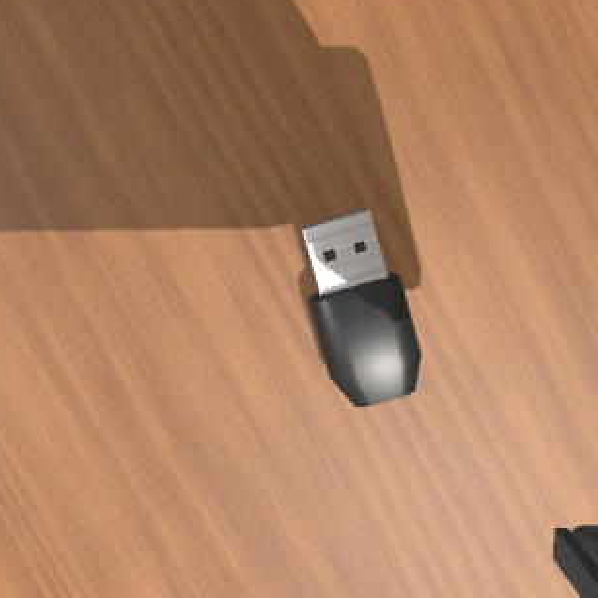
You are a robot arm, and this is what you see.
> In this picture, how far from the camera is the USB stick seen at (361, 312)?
Its depth is about 13.5 cm.
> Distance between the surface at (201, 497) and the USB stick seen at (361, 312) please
Somewhere around 4.7 cm.
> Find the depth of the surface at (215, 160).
Depth: 13.8 cm.
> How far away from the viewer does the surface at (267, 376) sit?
Approximately 14.5 cm.
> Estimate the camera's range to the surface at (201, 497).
Maybe 14.8 cm.
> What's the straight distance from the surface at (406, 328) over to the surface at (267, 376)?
That's roughly 2.7 cm.
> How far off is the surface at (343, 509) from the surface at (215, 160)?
Roughly 6.9 cm in a straight line.
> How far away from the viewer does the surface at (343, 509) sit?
It's roughly 15.0 cm from the lens.
